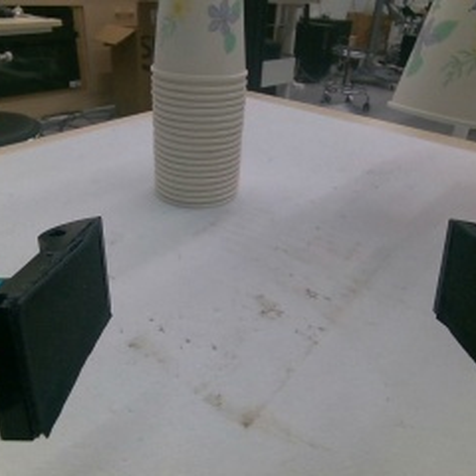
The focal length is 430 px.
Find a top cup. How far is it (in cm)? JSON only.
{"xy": [201, 38], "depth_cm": 28.8}
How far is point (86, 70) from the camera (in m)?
2.679
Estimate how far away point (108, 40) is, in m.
2.413
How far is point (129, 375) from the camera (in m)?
0.200
